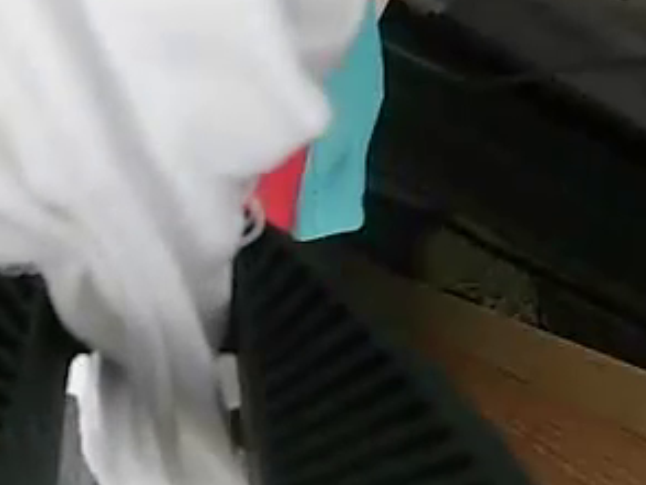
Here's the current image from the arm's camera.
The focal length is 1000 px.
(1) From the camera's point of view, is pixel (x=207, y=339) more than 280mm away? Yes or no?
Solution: no
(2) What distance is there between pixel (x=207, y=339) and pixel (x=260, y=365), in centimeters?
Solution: 2.9cm
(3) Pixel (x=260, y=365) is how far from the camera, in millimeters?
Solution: 107mm
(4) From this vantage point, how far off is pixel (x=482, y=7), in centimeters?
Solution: 95.4cm
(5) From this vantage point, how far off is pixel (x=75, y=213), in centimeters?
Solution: 12.9cm
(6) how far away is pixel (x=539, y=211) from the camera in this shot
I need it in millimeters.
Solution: 1129mm
